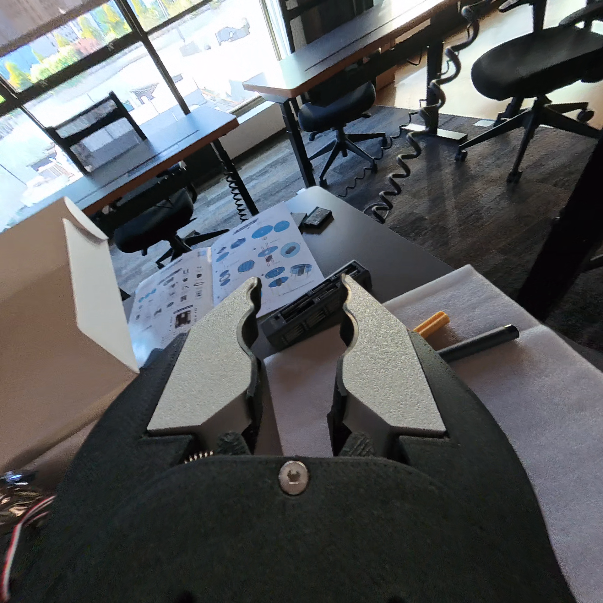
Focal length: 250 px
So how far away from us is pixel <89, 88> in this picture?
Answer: 231 cm
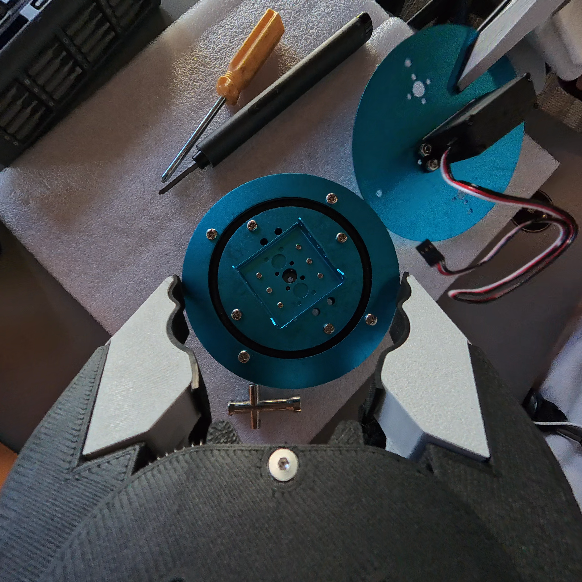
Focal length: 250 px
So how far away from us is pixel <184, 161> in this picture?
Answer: 18 cm
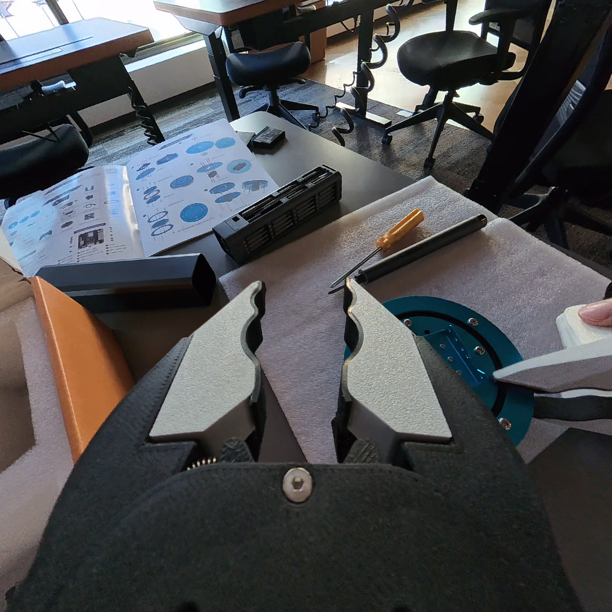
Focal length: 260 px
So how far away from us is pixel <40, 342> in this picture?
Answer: 18 cm
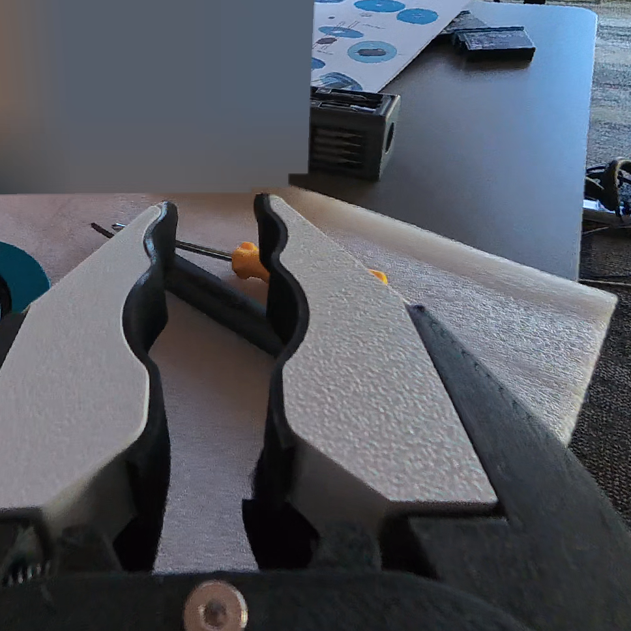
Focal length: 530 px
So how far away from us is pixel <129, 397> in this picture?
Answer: 8 cm
